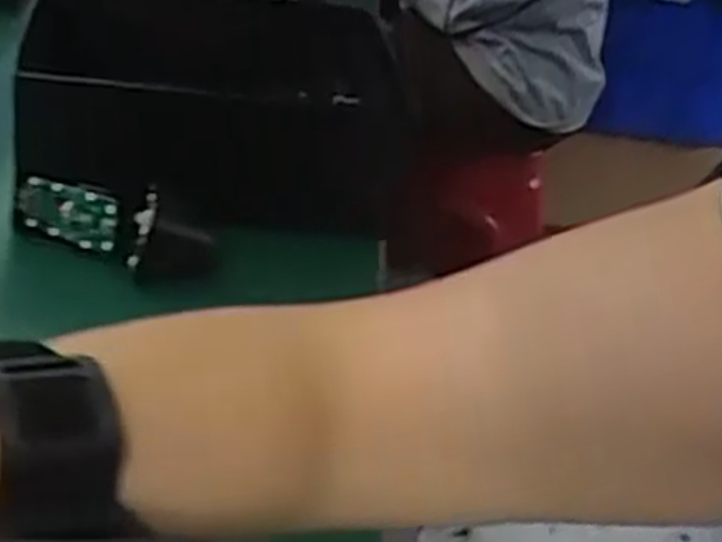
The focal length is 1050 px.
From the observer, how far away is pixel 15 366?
285 millimetres

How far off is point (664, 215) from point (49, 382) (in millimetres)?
179

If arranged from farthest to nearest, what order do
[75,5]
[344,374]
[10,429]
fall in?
[75,5] → [344,374] → [10,429]

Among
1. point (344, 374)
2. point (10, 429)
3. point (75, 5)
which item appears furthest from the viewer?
point (75, 5)

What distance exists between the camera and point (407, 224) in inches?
47.41

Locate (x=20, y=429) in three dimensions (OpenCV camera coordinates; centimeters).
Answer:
(-9.1, 4.2, 27.4)

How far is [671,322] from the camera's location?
0.279 meters

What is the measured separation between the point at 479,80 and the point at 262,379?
100.1 centimetres

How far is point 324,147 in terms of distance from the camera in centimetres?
103.3

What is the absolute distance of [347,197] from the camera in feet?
3.660

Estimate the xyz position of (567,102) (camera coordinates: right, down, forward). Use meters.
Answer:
(0.239, -0.195, 1.262)

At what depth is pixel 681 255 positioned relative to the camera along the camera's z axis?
290 millimetres

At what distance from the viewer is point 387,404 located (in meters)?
0.314

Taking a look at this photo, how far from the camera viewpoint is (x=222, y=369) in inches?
12.42

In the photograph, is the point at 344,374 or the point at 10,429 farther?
the point at 344,374

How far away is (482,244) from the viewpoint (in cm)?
139.9

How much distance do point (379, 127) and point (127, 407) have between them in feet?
2.547

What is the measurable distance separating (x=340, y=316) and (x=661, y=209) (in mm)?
103

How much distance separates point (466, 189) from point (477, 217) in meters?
0.066

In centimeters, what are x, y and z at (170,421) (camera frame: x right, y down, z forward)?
(-5.6, 4.4, 30.2)

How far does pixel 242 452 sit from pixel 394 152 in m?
0.803
